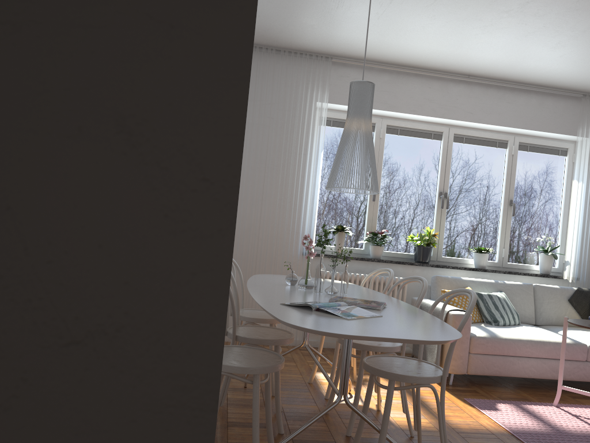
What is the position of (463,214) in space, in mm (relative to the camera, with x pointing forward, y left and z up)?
(5602, -1848, 177)

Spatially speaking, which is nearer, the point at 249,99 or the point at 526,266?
the point at 249,99

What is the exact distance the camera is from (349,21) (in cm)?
423

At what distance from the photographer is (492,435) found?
10.3 ft

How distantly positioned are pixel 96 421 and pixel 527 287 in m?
5.36

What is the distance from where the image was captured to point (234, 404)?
3244 millimetres

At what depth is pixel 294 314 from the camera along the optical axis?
7.15 ft

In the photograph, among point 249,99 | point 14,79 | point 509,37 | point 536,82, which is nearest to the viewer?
point 14,79

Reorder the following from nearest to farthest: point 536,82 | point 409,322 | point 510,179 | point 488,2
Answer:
point 409,322
point 488,2
point 536,82
point 510,179

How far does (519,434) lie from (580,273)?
115 inches

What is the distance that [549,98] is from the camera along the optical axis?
545cm

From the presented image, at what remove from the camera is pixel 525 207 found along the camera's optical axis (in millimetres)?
5701

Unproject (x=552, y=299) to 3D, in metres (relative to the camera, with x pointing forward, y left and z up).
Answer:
(5.06, -2.55, -0.69)

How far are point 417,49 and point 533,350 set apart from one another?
9.27 feet

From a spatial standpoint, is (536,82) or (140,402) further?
(536,82)

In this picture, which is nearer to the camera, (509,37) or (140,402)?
(140,402)

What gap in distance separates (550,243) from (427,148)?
1.70 metres

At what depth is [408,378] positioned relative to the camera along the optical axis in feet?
7.67

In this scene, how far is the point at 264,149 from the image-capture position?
4.96 m

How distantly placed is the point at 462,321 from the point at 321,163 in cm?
292

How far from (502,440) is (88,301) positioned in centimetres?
331

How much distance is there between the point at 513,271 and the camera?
216 inches

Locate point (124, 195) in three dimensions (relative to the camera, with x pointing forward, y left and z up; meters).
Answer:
(0.32, 0.11, 0.02)
